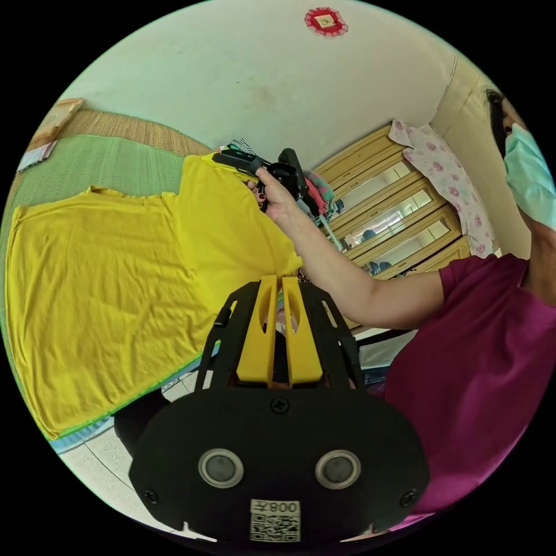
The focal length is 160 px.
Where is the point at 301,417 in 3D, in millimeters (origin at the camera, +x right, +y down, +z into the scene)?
(7, 45, 43)

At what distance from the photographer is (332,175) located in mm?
1689

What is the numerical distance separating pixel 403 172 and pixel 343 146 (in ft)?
2.63

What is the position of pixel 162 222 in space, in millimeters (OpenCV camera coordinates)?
(-336, -173, 373)

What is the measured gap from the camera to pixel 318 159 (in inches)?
64.41

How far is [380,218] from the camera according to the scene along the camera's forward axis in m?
1.71

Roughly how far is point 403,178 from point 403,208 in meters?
0.36

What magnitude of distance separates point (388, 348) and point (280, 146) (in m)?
1.91

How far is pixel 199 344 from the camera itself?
0.993 ft

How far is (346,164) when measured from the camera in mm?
1573

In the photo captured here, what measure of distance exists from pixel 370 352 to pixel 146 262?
4.243ft

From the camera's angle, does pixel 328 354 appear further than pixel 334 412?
Yes

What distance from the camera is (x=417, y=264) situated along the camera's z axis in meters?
1.51

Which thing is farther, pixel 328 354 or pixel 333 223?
pixel 333 223

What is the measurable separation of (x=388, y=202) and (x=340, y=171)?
68.5cm

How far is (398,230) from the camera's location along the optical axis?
1.61m

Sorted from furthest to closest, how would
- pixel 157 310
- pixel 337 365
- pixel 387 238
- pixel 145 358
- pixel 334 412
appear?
1. pixel 387 238
2. pixel 157 310
3. pixel 145 358
4. pixel 337 365
5. pixel 334 412

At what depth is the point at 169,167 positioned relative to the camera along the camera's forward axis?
0.49m

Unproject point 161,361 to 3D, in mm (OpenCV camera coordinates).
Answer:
(-219, 146, 232)

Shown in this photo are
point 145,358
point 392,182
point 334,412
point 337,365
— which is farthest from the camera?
point 392,182

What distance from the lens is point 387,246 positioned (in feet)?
5.78

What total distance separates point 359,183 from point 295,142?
0.88 metres

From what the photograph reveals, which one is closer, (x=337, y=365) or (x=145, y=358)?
(x=337, y=365)
